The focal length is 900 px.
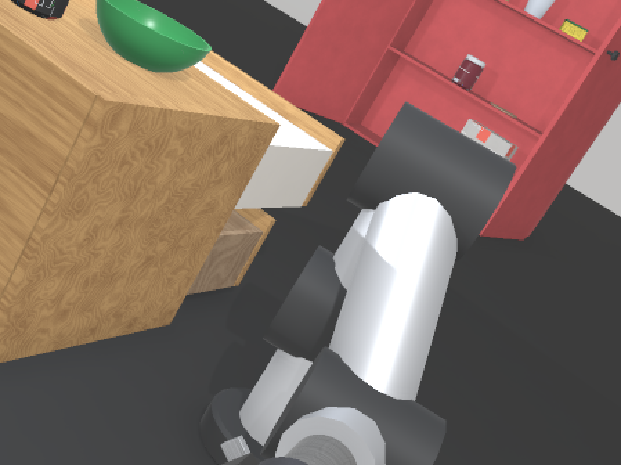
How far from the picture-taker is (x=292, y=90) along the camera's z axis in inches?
112.96

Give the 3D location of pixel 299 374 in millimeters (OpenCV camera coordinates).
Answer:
(-11, 137, 869)

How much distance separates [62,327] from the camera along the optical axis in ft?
2.925

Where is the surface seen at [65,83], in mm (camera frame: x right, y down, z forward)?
(-207, -126, 746)

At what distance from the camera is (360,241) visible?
0.850 meters

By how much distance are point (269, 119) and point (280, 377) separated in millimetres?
298

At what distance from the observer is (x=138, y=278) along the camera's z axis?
961 millimetres

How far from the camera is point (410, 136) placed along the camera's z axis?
819 millimetres

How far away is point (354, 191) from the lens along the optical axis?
841 mm

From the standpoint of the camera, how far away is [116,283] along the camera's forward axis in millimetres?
928

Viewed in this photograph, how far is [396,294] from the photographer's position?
2.556ft

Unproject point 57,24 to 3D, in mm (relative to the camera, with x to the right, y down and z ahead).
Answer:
(-255, -211, 889)

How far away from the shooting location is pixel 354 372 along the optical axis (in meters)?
0.753
